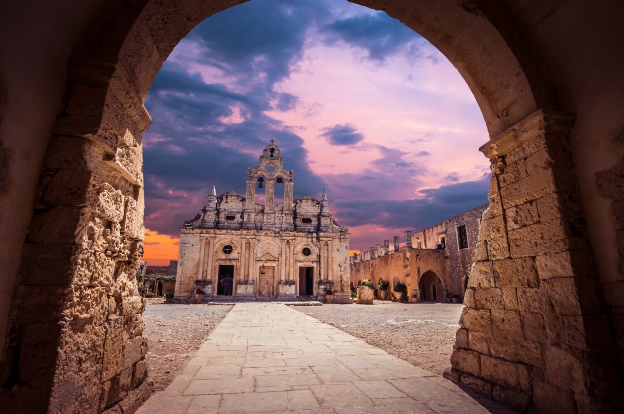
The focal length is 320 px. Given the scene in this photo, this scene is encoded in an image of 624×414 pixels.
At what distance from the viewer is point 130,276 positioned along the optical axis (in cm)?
286

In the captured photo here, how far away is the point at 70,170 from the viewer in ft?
6.70

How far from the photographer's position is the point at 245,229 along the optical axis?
2511 cm

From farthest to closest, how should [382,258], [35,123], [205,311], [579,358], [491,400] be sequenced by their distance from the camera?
[382,258]
[205,311]
[491,400]
[579,358]
[35,123]

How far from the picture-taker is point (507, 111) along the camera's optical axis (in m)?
3.22

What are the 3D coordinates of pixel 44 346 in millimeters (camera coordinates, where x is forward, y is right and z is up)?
(1785, -1514, -791)

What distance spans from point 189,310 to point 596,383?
15993mm

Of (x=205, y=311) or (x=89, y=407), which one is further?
(x=205, y=311)

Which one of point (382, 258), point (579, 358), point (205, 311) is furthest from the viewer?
point (382, 258)

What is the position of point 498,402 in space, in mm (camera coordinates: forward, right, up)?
(2762, 1635, -1711)

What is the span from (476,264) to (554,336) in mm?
1046

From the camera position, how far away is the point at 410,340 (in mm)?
6422

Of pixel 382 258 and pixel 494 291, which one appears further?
pixel 382 258

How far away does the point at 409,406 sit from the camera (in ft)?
8.30

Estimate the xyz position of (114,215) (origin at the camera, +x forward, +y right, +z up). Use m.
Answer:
(2.45, -1.54, -0.06)

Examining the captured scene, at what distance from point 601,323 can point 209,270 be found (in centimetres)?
2410

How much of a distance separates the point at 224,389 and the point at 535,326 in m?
2.78

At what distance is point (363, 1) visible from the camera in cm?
331

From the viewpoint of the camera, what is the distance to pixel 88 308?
2.08 meters

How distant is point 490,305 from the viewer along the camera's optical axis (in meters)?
3.15

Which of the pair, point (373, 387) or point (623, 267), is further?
point (373, 387)

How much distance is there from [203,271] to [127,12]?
2332 centimetres

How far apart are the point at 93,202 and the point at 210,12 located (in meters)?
2.09
